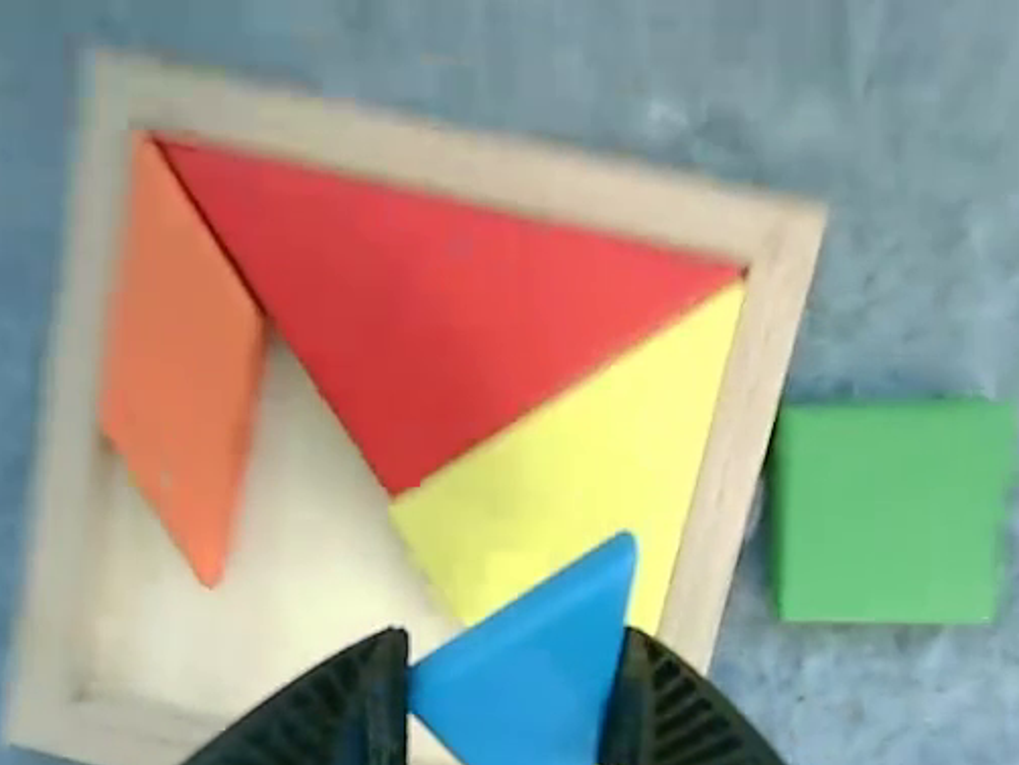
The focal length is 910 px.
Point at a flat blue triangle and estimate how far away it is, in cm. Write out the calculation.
Position in the image: (530, 692)
Edge pixels: (419, 661), (607, 703)
Apparent size = √((607 − 419)² + (703 − 661)²) = 193 px
Physical size ≈ 2.4 cm
Depth = focal length × physical size ÷ apparent size = 910 × 2.4 ÷ 193 = 11.3 cm
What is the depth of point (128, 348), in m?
0.156
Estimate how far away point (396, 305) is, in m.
0.150
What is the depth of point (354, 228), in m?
0.149
